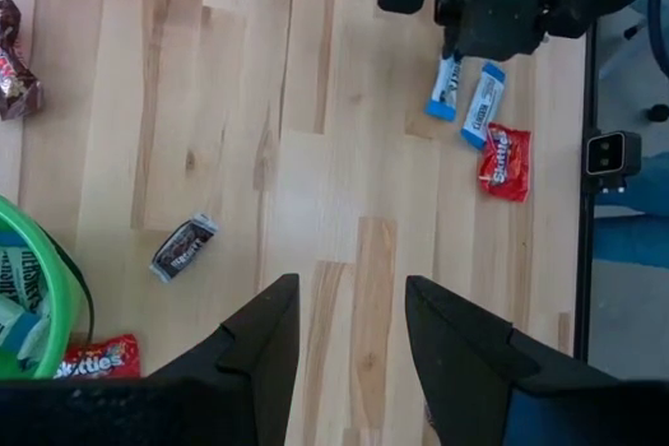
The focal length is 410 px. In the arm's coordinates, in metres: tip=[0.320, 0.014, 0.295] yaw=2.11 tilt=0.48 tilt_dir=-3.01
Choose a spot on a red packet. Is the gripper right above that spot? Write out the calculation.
Red packet: pixel (505, 177)
Spot straight below the gripper: (265, 267)
Gap right in the picture: about 0.259 m
Gap up in the picture: about 0.097 m
Picture right, in the arm's axes = (cos(yaw), sin(yaw)) = (cos(2.11), sin(2.11)) = (-0.513, 0.858)
Picture up, in the arm's axes = (-sin(yaw), cos(yaw)) = (-0.858, -0.513)
Move = gap right * picture right + gap up * picture up = 0.259 * (-0.513, 0.858) + 0.097 * (-0.858, -0.513) = (-0.216, 0.172) m
New position = tip + move = (0.320, 0.014) + (-0.216, 0.172) = (0.104, 0.186) m
Length of the move = sqrt((-0.216)^2 + 0.172^2) = 0.276 m
Lined up (within 0.02 m)? 0.276 >= 0.02, so no
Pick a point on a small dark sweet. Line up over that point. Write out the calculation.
Small dark sweet: pixel (17, 87)
Spot straight below the gripper: (265, 267)
Gap right in the picture: about -0.212 m
Gap up in the picture: about 0.150 m
Picture right, in the arm's axes = (cos(yaw), sin(yaw)) = (cos(2.11), sin(2.11)) = (-0.513, 0.858)
Picture up, in the arm's axes = (-sin(yaw), cos(yaw)) = (-0.858, -0.513)
Move = gap right * picture right + gap up * picture up = -0.212 * (-0.513, 0.858) + 0.150 * (-0.858, -0.513) = (-0.020, -0.259) m
New position = tip + move = (0.320, 0.014) + (-0.020, -0.259) = (0.300, -0.245) m
Length of the move = sqrt((-0.020)^2 + (-0.259)^2) = 0.260 m
Lined up before the move (within 0.02 m)? 0.260 >= 0.02, so no
